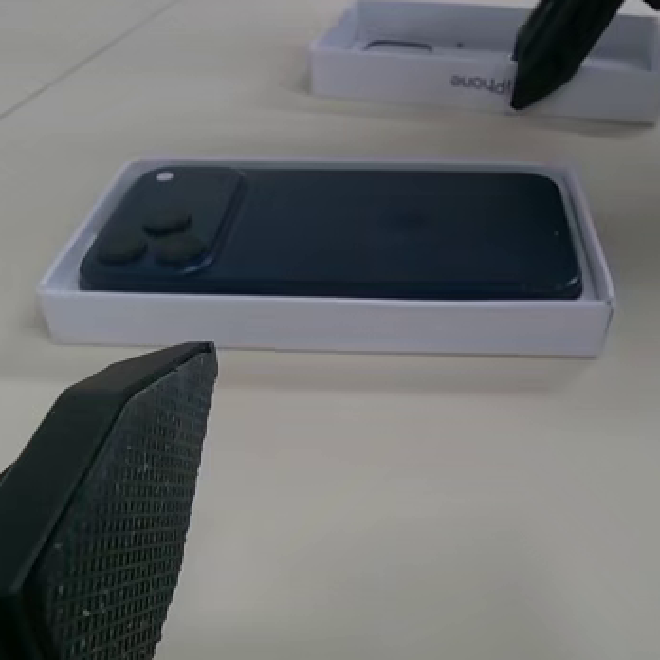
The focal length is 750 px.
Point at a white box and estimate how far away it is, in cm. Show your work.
Pixel: (323, 323)
Edge pixels: (64, 251), (604, 261)
Apparent size = √((604 − 64)² + (261 − 251)²) = 540 px
True size ≈ 17.8 cm
Distance from the camera = focal length × true size / apparent size = 750 × 17.8 / 540 = 24.7 cm
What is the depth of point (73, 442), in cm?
6.8
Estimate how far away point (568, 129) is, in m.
0.377
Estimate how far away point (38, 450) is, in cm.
6.8
